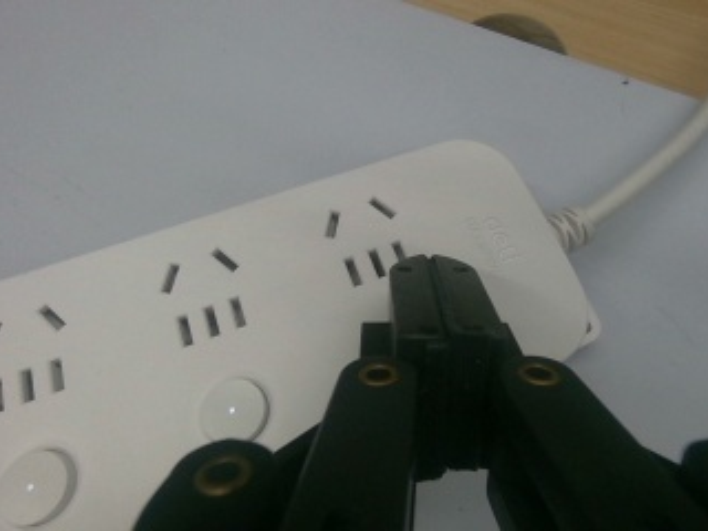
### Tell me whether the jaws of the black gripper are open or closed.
Closed

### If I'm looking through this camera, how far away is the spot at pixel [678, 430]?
approx. 135 millimetres

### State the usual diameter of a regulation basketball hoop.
A regulation basketball hoop is 18 inches (about 46 cm) in diameter.

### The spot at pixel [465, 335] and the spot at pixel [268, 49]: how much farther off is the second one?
approx. 123 millimetres

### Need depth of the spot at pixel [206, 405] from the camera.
approx. 112 millimetres

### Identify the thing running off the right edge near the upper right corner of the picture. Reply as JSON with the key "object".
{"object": "white power cord"}

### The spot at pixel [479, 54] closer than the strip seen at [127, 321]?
no

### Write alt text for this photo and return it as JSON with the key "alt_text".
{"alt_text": "A black robotic gripper held over a white power strip with several sockets and round buttons on a pale surface."}

